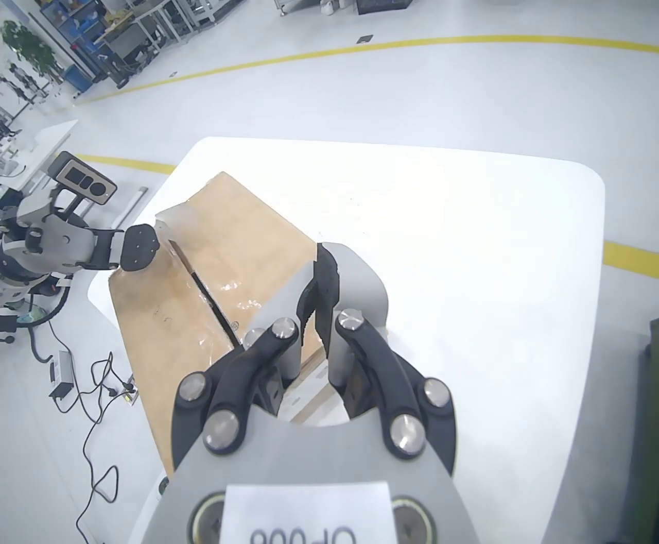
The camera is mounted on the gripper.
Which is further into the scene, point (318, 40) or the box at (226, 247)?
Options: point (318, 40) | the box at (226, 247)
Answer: point (318, 40)
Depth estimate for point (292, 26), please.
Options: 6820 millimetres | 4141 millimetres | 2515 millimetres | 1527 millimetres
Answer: 2515 millimetres
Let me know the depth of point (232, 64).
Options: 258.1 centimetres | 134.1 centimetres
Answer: 258.1 centimetres
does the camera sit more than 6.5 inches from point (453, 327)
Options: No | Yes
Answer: Yes
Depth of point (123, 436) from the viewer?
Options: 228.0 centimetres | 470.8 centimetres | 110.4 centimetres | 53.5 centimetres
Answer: 110.4 centimetres
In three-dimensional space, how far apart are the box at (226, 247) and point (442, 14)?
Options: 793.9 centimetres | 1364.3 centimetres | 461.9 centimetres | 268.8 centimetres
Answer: 268.8 centimetres
